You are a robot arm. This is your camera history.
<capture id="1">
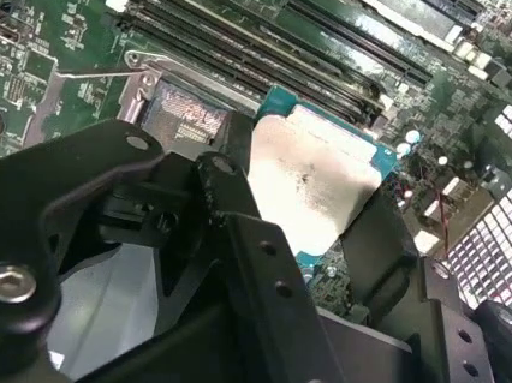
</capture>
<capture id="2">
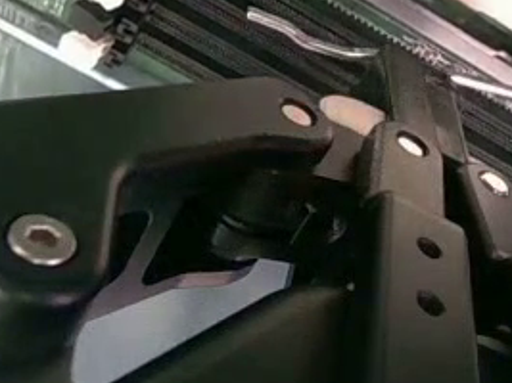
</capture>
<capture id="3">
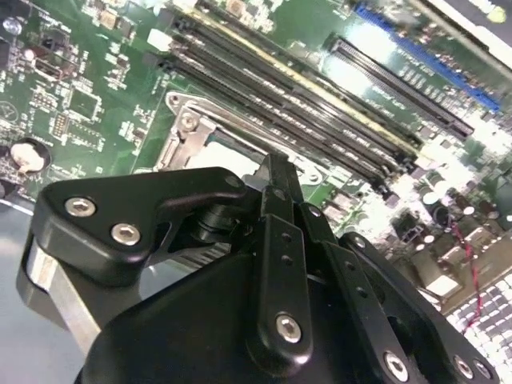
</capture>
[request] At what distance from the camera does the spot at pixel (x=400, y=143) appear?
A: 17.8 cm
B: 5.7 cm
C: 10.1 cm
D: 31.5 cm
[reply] A
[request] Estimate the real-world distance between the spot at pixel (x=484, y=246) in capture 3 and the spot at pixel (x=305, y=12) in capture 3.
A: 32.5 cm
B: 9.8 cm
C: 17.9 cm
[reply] C
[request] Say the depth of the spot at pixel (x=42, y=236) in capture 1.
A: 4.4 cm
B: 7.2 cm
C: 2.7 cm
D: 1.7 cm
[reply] B
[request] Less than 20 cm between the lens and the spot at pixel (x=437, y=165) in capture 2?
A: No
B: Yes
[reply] B
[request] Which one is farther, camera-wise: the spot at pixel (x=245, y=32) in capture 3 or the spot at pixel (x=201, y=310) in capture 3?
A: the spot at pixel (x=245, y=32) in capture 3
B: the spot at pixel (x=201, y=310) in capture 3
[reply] A
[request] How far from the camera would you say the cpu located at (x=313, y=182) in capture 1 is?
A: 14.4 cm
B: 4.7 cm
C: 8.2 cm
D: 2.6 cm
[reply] A
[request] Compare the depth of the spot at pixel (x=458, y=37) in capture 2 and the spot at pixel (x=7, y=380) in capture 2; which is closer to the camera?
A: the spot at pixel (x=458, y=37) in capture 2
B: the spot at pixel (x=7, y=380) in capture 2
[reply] B
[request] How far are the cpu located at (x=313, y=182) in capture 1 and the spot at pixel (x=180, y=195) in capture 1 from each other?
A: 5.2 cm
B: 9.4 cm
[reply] A
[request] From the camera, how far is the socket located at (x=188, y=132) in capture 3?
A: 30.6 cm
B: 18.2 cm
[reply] B
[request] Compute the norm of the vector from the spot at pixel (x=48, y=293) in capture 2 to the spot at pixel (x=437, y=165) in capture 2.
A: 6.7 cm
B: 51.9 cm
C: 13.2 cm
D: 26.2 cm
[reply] A
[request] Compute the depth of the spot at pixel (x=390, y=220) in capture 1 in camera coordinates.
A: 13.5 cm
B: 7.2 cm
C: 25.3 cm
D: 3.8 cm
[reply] A
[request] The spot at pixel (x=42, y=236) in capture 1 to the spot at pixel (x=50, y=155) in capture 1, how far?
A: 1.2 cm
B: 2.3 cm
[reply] B
